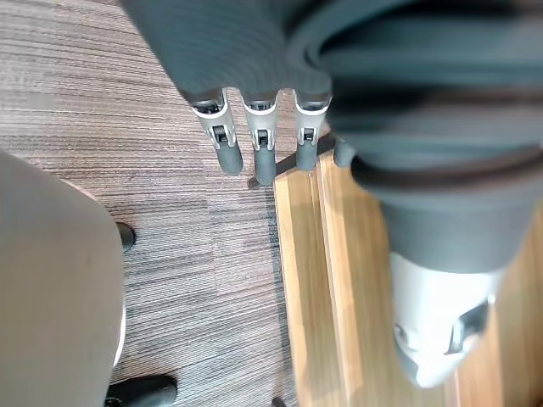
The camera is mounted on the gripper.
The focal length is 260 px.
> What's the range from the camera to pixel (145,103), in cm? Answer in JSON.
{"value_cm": 50.9}
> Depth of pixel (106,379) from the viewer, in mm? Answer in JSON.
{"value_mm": 186}
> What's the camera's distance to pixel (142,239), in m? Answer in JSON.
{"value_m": 0.497}
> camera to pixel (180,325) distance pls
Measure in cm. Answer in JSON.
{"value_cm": 51.9}
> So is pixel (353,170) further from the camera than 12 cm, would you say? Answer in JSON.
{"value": false}
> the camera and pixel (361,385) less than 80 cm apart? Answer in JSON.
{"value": true}
